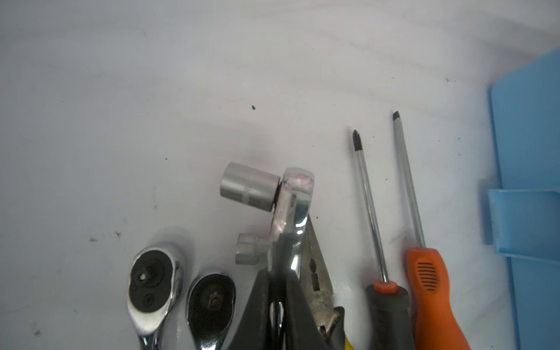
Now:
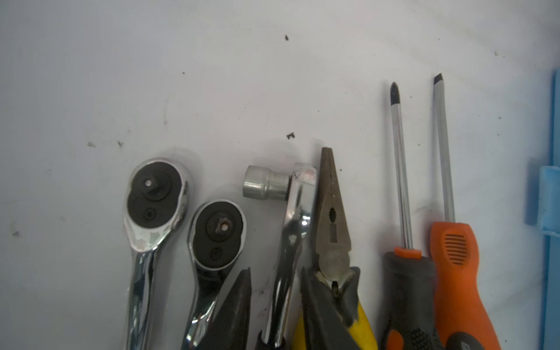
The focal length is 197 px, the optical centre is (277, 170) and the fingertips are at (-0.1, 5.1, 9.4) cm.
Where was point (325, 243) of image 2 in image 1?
[309, 292]
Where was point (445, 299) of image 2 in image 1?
[425, 323]
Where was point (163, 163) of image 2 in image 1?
[155, 251]
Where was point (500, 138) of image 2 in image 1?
[460, 157]
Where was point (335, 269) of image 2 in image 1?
[321, 315]
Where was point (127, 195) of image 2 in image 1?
[128, 285]
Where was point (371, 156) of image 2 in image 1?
[343, 200]
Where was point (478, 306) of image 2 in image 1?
[453, 328]
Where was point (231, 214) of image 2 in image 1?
[221, 284]
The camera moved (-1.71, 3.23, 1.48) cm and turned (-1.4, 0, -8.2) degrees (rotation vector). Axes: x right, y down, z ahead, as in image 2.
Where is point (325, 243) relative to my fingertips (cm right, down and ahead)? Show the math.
In image 1: (309, 292)
Lens distortion: small
Without the rotation = (309, 292) rotated by (1.4, 0, 8.2) degrees = (291, 289)
Shift in y = 289 - 243 = 46 px
Pixels from centre = 289 - 170 = 119 px
Depth = (focal length * move down - pixels from centre * move ahead) / shift = (197 * 3.23 - 119 * 1.48) / 46 = (636.31 - 176.12) / 46 = 460.19 / 46 = 10.0 cm
Right of the camera ≈ 2.5 cm
Down from the camera ≈ 3.5 cm
Offset = (right, down, depth) - fingertips = (2.5, 3.5, 10.0) - (-0.1, 5.1, 9.4) = (2.6, -1.6, 0.6) cm
Would closing now pinch that exact spot? maybe
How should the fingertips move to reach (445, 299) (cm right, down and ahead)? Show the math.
In image 1: (425, 323)
Lens distortion: small
Without the rotation = (425, 323) rotated by (1.4, 0, 8.2) degrees = (400, 334)
Shift in x = 400 - 445 = -45 px
Pixels from centre = 400 - 277 = 123 px
Depth = (focal length * move right - pixels from centre * move ahead) / shift = (197 * (-1.71) - 123 * 1.48) / (-45) = (-336.87 - 182.04) / (-45) = -518.91 / (-45) = 11.5 cm
Right of the camera ≈ 9.9 cm
Down from the camera ≈ 7.1 cm
Offset = (right, down, depth) - fingertips = (9.9, 7.1, 11.5) - (-0.1, 5.1, 9.4) = (10.0, 2.0, 2.1) cm
Would closing now pinch that exact spot? no
